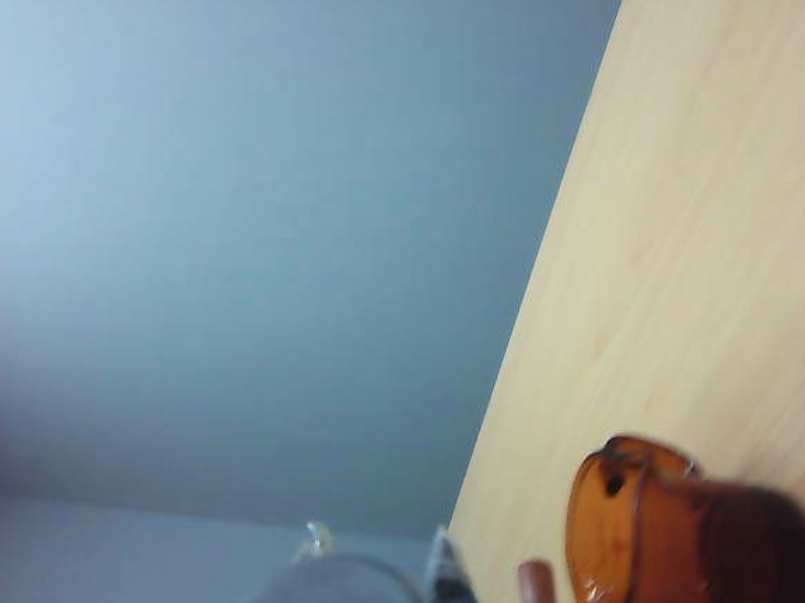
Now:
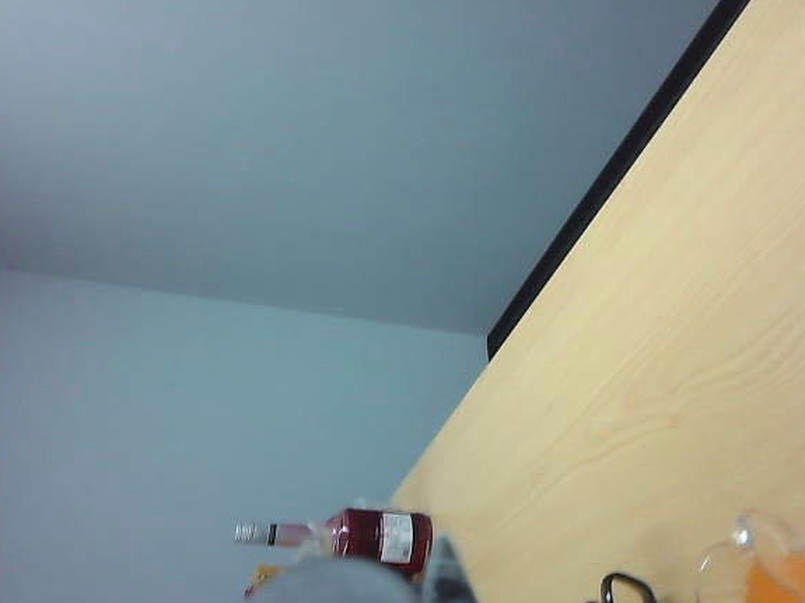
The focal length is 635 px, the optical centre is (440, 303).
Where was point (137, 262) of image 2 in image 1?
[167, 490]
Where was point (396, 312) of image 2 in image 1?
[417, 532]
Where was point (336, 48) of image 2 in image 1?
[342, 292]
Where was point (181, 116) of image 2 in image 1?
[211, 356]
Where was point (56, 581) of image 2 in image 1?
out of view
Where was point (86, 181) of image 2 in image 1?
[126, 416]
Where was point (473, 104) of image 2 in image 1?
[466, 329]
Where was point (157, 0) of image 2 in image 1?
[193, 266]
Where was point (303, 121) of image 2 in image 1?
[316, 353]
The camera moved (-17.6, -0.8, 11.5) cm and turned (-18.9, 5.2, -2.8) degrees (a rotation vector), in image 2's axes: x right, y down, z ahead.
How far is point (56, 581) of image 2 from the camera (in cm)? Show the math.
In image 1: out of view, so can't triangulate
Depth: about 169.0 cm
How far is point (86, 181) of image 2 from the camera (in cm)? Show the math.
In image 1: (126, 416)
Lens distortion: small
Without the rotation = (126, 416) rotated by (18.9, -5.2, 2.8) degrees = (50, 187)
Shift in x = 50 - 86 = -36 px
Pixels from centre = 50 - 440 = -390 px
Depth = (focal length * move right - pixels from centre * move ahead) / shift = (635 * (-17.6) - (-390) * 11.5) / (-36) = (-11176 - (-4485)) / (-36) = -6691 / (-36) = 185.9 cm
